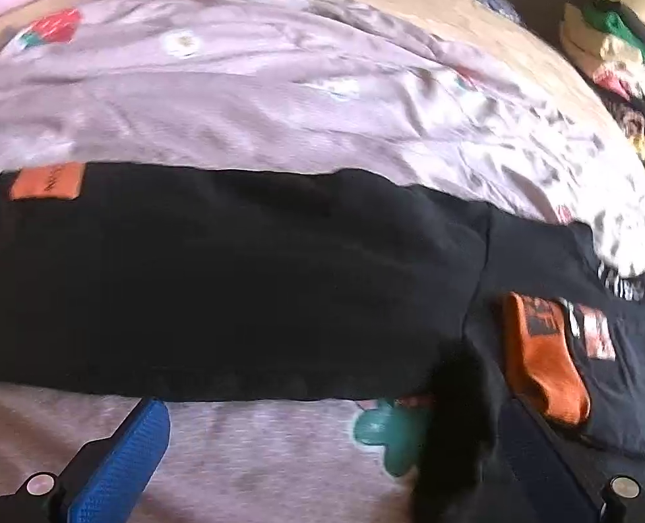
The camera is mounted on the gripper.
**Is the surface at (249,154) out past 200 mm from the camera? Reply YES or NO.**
YES

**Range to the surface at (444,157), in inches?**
13.4 in

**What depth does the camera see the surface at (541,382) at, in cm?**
20.5 cm

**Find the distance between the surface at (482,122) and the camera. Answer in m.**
0.438 m

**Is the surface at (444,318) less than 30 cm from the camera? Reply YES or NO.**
YES

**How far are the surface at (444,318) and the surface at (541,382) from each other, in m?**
0.074 m

